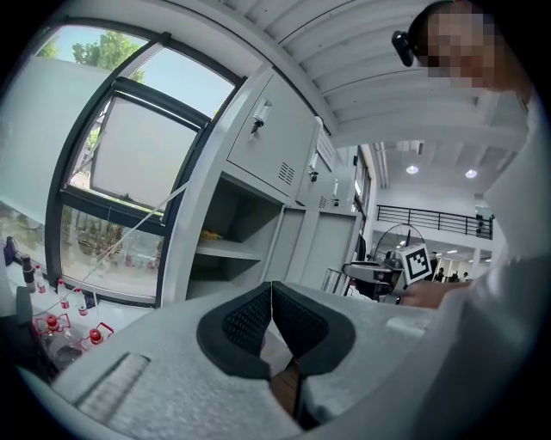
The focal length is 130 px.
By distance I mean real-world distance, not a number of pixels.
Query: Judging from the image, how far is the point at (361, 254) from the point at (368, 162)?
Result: 429.9 centimetres
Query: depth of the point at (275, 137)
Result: 39.5 centimetres
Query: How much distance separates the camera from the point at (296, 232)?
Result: 43.1 centimetres
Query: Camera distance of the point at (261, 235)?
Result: 53.0 centimetres
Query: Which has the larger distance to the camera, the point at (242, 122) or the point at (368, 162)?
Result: the point at (368, 162)
